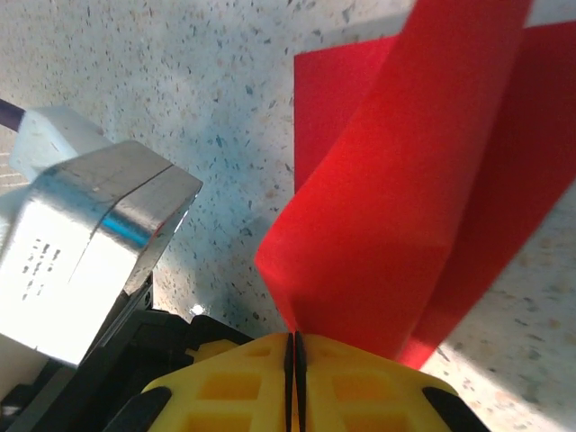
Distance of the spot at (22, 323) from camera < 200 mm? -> yes
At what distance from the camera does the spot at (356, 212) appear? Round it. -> Maybe 10 cm.
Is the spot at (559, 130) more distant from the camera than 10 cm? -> no
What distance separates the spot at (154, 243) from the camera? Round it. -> That's 8 cm.
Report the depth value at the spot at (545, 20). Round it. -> Roughly 7 cm from the viewpoint.
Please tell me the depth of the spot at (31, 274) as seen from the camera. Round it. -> I'd say 8 cm.
